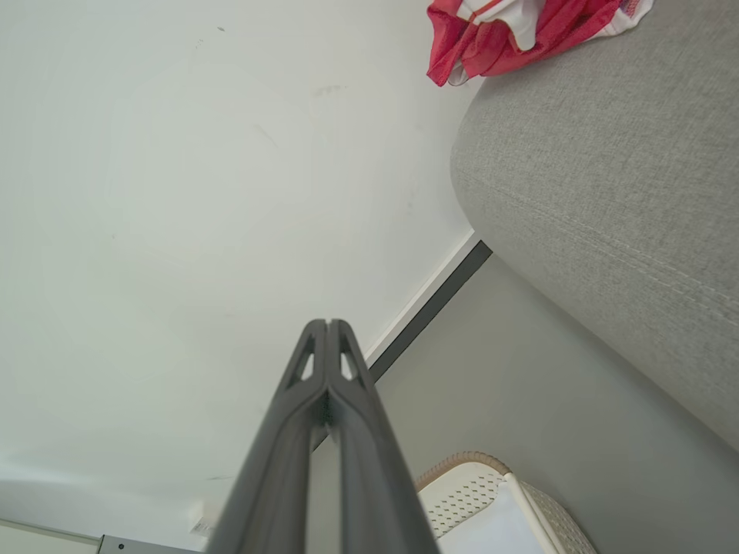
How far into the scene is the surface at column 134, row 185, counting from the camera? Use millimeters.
571 millimeters.

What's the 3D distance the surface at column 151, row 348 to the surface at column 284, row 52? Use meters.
0.579 meters.

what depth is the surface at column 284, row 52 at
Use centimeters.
54.7 centimeters.

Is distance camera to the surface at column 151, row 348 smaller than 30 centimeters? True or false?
False.

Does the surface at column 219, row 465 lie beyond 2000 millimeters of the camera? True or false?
False.

